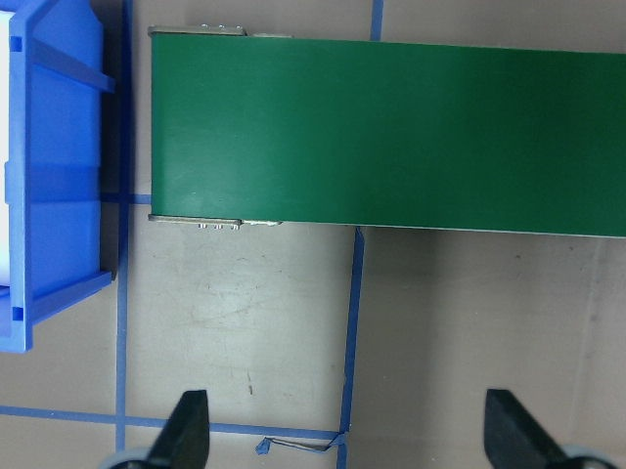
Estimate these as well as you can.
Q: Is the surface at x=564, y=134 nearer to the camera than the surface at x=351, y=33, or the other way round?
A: surface at x=564, y=134
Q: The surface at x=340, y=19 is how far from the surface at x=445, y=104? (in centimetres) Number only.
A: 14.2
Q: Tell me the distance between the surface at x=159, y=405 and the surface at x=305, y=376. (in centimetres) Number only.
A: 16.0
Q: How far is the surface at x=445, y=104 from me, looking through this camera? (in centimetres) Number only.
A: 37.5
